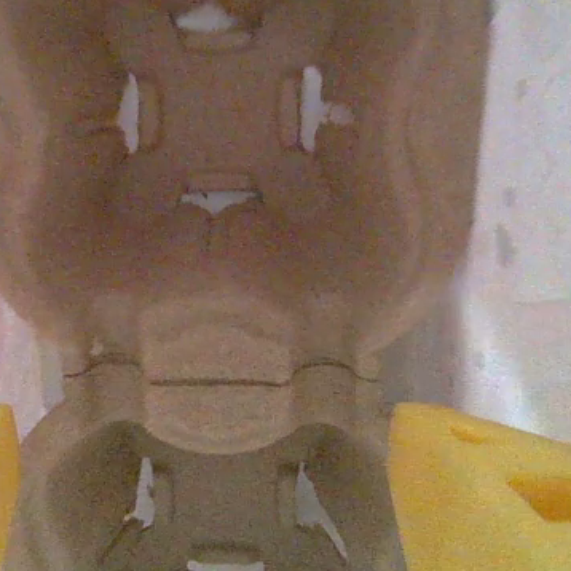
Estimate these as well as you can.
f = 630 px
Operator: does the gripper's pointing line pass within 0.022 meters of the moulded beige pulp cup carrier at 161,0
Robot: No.
